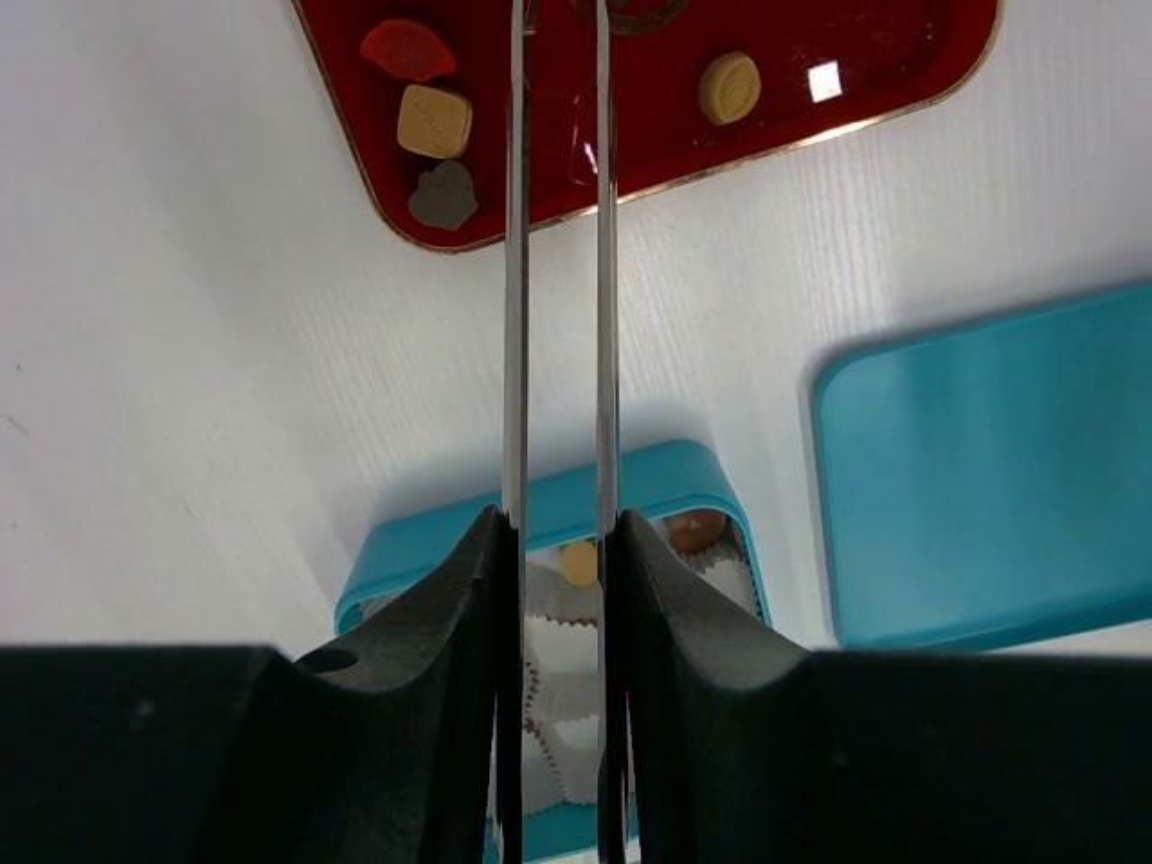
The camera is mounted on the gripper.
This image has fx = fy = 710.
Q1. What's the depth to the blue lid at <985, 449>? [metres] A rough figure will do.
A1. 0.34 metres

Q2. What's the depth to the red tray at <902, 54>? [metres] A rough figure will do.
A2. 0.27 metres

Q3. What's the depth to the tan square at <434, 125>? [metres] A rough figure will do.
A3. 0.27 metres

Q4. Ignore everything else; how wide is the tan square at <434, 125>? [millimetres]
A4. 26 millimetres

